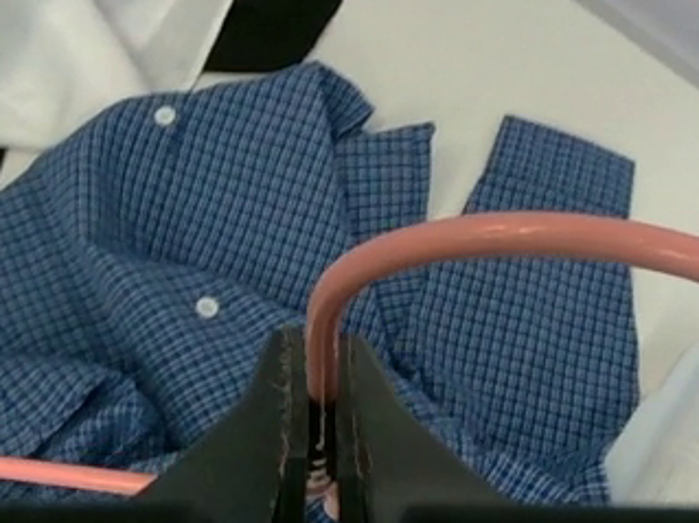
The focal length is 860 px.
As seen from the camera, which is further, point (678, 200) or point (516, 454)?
point (678, 200)

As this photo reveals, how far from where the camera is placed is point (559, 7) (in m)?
0.683

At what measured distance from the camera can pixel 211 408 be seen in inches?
18.23

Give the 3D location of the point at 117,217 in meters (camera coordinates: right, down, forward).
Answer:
(-0.144, -0.027, 0.527)

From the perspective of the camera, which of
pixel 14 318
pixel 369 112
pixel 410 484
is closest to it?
pixel 410 484

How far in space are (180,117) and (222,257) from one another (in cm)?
9.6

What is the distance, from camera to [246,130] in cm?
55.3

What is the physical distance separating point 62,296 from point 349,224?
0.187 metres

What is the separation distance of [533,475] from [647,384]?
12.6 centimetres

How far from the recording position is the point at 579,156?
624 mm

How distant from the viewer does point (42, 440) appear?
44.2 centimetres

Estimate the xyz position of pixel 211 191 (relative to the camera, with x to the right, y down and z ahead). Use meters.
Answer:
(-0.089, -0.045, 0.552)

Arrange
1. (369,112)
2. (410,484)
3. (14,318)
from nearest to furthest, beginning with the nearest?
(410,484) → (14,318) → (369,112)

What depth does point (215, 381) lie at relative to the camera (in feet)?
1.539

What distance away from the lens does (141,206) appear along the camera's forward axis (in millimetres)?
550

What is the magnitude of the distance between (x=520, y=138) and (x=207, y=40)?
240 millimetres

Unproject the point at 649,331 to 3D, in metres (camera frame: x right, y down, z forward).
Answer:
(0.202, 0.047, 0.583)

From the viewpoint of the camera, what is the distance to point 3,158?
1.903 ft

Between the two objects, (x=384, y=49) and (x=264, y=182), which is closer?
(x=264, y=182)

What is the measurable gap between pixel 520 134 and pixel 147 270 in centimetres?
29.2

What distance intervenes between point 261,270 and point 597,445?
23.3 cm

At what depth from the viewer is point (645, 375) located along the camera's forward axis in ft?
1.872

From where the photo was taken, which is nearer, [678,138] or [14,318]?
[14,318]
